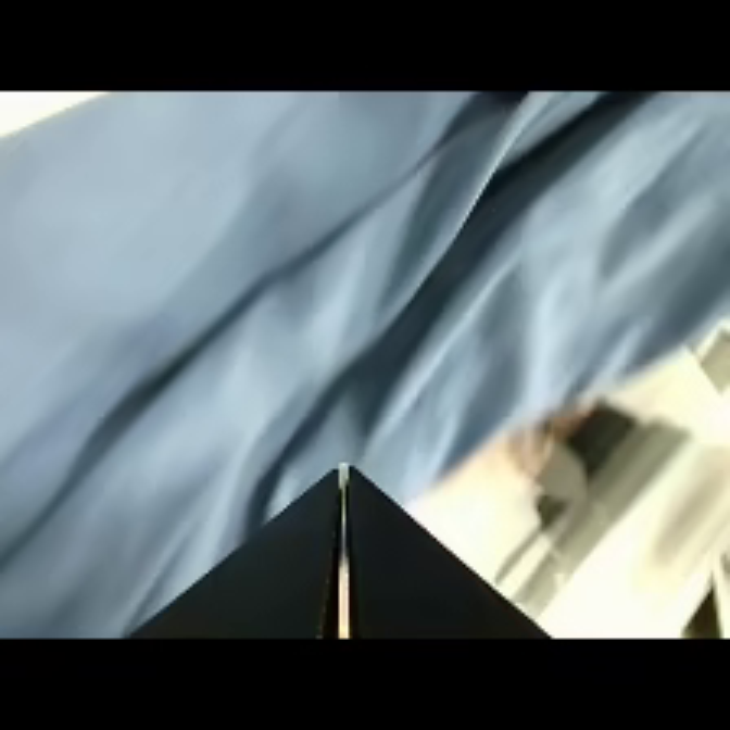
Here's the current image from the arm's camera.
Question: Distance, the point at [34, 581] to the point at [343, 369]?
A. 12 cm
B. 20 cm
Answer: A.

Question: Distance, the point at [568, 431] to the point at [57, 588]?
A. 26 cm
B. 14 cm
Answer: A.

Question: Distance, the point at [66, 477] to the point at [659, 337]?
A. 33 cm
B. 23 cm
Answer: A.

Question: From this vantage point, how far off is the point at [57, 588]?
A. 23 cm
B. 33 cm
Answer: A.

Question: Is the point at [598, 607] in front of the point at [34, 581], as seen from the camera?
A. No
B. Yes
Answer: A.

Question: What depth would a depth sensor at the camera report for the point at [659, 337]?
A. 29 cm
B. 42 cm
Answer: B.

